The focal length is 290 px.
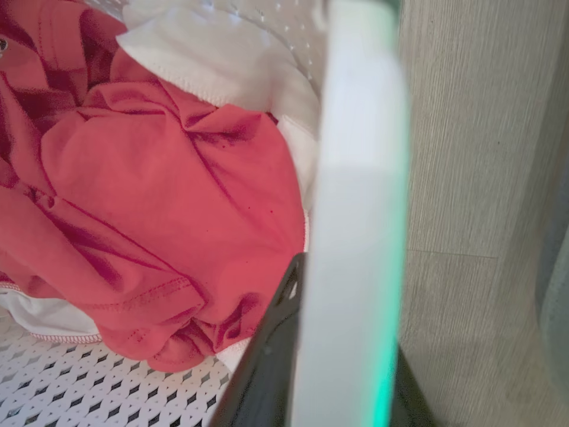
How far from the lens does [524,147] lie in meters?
0.260

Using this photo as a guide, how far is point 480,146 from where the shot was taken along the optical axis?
27.2cm

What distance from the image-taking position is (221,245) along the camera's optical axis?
177 millimetres

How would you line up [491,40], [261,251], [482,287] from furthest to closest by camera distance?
[482,287] > [491,40] > [261,251]

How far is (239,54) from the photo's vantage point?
152 mm

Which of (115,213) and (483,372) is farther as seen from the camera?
(483,372)

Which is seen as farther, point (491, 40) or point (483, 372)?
point (483, 372)

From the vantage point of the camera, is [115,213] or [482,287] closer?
[115,213]

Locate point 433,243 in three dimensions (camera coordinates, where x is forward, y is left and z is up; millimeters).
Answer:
(309, -166, -33)

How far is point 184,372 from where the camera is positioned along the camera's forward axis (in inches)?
8.48

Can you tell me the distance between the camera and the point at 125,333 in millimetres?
191

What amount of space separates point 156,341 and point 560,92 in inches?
15.37

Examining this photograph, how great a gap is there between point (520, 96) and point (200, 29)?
0.286 metres

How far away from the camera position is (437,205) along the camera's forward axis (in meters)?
0.298

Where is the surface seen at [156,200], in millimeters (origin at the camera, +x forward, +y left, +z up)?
(174, 71, 7)

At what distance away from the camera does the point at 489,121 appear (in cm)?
26.4

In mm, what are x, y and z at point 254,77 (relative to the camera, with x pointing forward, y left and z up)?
(157, 15, 71)

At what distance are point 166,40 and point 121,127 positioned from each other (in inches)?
2.14

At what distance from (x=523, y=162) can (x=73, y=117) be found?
368 millimetres

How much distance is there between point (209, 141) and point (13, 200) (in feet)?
0.364

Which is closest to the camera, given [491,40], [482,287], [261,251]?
[261,251]

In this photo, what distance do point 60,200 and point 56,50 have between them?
8.9 cm

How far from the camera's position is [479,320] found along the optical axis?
1.030ft
